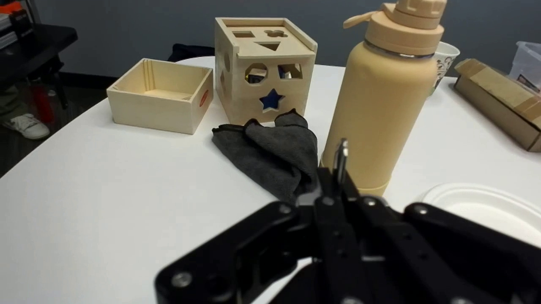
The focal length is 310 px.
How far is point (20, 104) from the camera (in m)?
1.558
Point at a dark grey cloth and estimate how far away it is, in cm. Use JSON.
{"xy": [271, 152], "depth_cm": 44.7}
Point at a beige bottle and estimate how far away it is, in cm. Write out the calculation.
Position in the image: (391, 70)
Edge pixels: (341, 86), (425, 100)
Size in pixels = √((425 - 341)² + (100 - 86)²) = 85 px
Physical size ≈ 8.4 cm
Distance from the camera = focal length · physical size / size in pixels = 310 · 8.4 / 85 = 30.6 cm
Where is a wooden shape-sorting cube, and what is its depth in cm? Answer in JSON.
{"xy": [265, 50], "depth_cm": 48.1}
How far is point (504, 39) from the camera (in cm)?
159.4
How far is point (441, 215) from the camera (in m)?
0.117
